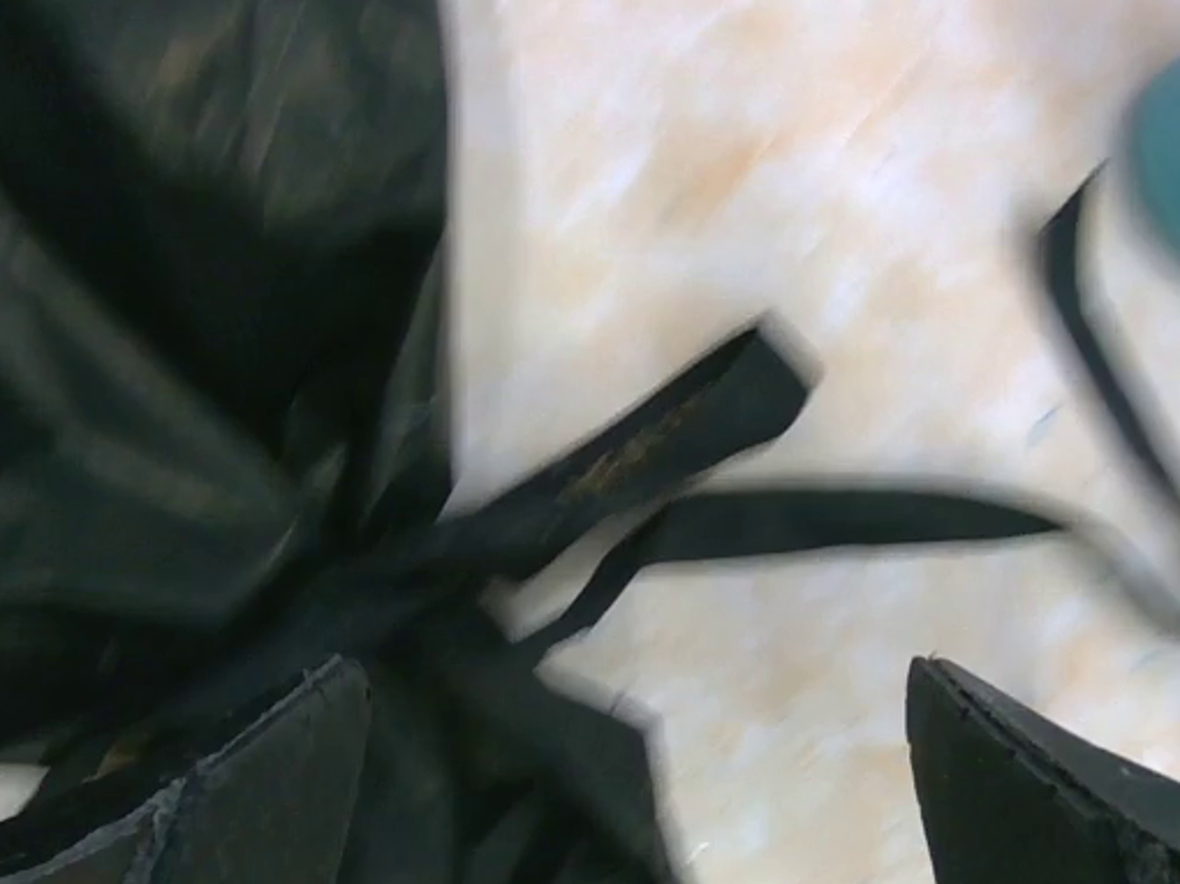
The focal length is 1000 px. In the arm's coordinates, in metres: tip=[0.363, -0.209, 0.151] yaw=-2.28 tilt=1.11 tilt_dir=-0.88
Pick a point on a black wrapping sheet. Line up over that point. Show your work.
Black wrapping sheet: at (47, 463)
Spot straight below the gripper: (509, 715)
Error right in the image ≈ -0.095 m
Error up in the image ≈ 0.043 m
Image right, in the arm's axes = (cos(yaw), sin(yaw)) = (cos(-2.28), sin(-2.28)) = (-0.651, -0.759)
Image up, in the arm's axes = (-sin(yaw), cos(yaw)) = (0.759, -0.651)
Move = error right × image right + error up × image up = -0.095 × (-0.651, -0.759) + 0.043 × (0.759, -0.651) = (0.094, 0.044) m
Goal = tip + move = (0.363, -0.209) + (0.094, 0.044) = (0.457, -0.165) m
Distance to move = √(0.094² + 0.044²) = 0.104 m
Already lined up (within 0.02 m)? 0.104 ≥ 0.02, so no
